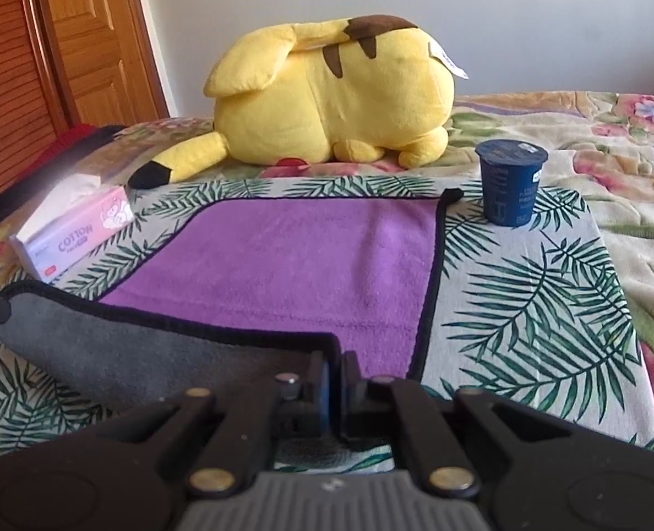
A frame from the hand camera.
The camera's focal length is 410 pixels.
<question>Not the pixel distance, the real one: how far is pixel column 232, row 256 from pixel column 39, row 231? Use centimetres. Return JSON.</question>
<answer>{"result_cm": 23.6}</answer>
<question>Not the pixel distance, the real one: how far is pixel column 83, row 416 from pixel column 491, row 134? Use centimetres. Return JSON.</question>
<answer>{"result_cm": 61.5}</answer>
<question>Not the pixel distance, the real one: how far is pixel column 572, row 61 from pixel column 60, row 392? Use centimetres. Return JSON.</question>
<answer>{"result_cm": 156.8}</answer>
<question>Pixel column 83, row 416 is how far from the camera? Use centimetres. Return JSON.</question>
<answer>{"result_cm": 22.4}</answer>
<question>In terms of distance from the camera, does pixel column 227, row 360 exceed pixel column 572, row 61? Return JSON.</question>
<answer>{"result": false}</answer>
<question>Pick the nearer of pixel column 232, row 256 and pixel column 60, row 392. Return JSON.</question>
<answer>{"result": "pixel column 60, row 392"}</answer>
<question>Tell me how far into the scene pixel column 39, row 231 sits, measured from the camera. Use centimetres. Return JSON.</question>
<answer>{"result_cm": 36.8}</answer>
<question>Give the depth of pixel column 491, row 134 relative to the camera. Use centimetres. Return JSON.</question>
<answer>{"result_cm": 56.5}</answer>
